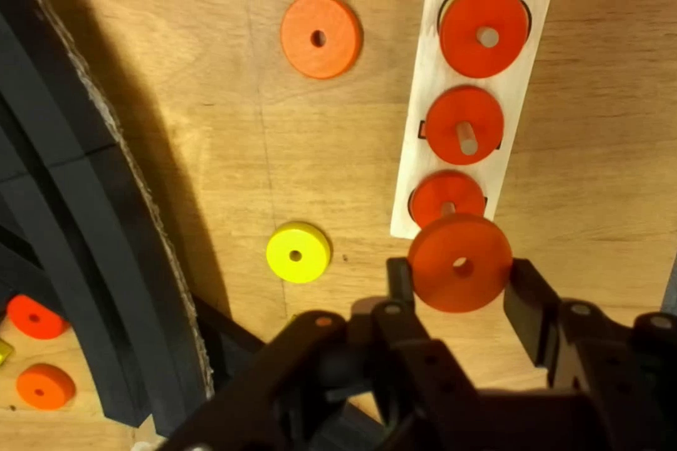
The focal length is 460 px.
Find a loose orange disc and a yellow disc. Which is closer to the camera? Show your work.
Loose orange disc: at (320, 39), depth ≈ 22.5 cm
Yellow disc: at (298, 252), depth ≈ 27.7 cm
Depths: 22.5 < 27.7
Closer: loose orange disc
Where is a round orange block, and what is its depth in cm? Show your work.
Position in the image: (456, 294)
Opposite edges: (409, 263), (511, 263)
Span in pixels = 511 - 409 = 102 px
Physical span ≈ 3.6 cm
Depth = focal length × physical span / span in pixels = 460 × 3.6 / 102 = 16.2 cm
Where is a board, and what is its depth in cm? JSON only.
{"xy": [405, 210], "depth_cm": 26.0}
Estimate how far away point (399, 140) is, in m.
0.246
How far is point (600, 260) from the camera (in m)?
0.266
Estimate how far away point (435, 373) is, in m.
0.092
